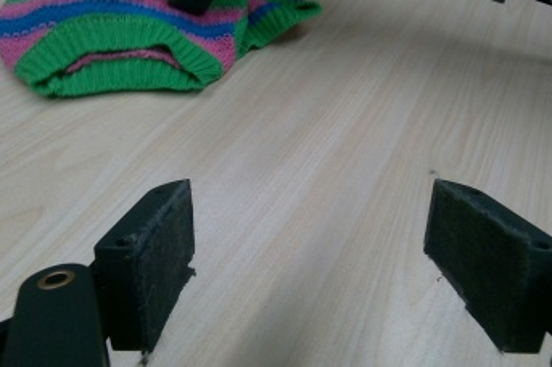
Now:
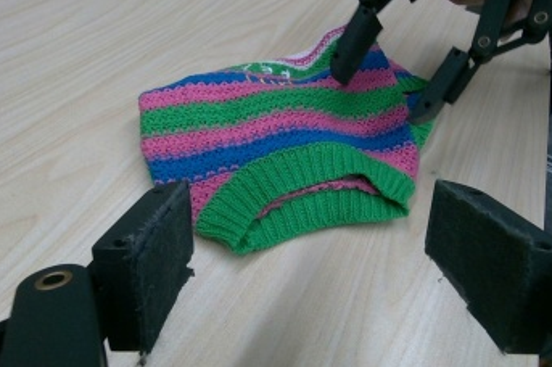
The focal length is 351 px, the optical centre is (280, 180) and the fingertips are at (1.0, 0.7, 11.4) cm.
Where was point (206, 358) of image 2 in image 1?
[219, 357]
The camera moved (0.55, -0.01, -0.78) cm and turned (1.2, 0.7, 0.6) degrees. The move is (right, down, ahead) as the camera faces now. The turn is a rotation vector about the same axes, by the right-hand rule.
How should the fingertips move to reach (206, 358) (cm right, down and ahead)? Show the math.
Match in image 1: (219, 357)
Lens distortion: small
Without the rotation = (219, 357) rotated by (-1.2, -0.7, -0.6) degrees = (216, 367)
Parallax in x = 216 - 206 = 10 px
Pixels from centre = 216 - 280 = -64 px
Depth = (focal length × move right - pixels from centre × move ahead) / parallax = (351 × 0.55 - (-64) × (-0.78)) / 10 = (193.05 - 49.92) / 10 = 143.13 / 10 = 14.3 cm
Right of the camera = (x - centre x) × depth / focal length = (206 - 280) × 14.3 / 351 = -3.0 cm
Down from the camera = (y - centre y) × depth / focal length = (358 - 180) × 14.3 / 351 = 7.3 cm
From the fingertips = (right, down, depth) - fingertips = (-3.0, 7.3, 14.3) - (1.0, 0.7, 11.4) = (-4.0, 6.6, 2.9) cm
If I closed now, would that point be between the fingertips? no
